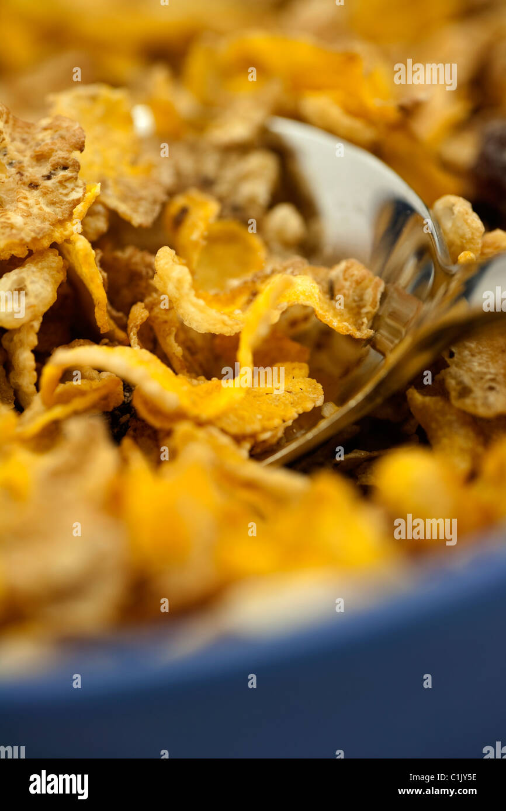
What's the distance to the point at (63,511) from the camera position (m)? The point at (63,511) sits about 0.096m away.
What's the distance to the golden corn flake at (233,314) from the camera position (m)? The golden corn flake at (233,314) sits about 0.125m away.
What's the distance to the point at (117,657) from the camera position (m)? The point at (117,657) sits about 0.089m away.
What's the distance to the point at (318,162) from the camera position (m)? The point at (318,162) sits about 0.157m away.
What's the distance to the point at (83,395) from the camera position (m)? The point at (83,395) sits about 0.118m away.
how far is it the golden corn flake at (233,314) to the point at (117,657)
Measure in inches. Somewhere around 1.9in.
